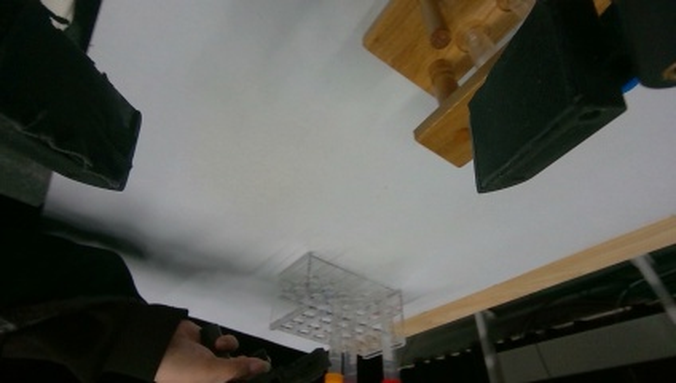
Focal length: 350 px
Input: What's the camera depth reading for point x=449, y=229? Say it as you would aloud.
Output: Three hundred seventy-nine millimetres
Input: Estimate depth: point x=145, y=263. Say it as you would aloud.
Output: Four hundred fifty-seven millimetres
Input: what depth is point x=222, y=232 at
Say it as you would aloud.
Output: Three hundred ninety-nine millimetres
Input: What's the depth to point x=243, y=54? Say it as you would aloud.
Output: Two hundred forty-one millimetres
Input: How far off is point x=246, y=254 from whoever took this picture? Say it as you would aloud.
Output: Four hundred thirty-one millimetres
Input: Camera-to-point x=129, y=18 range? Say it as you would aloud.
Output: Two hundred twenty-five millimetres
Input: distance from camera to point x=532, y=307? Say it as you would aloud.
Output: One thousand eight hundred thirty-nine millimetres
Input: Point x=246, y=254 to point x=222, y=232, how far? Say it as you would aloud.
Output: Forty-nine millimetres
